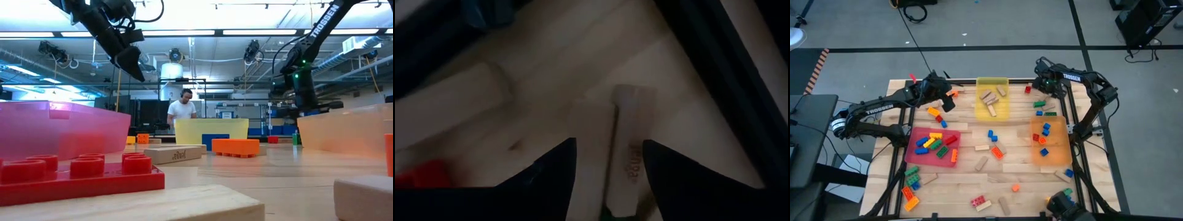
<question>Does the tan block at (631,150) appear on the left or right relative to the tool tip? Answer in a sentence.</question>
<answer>To center on the tan block at (631,150), the arm must translate right.</answer>
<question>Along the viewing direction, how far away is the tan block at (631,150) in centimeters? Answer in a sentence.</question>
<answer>The distance from the camera to the tan block at (631,150) is 11.1 centimetres.</answer>
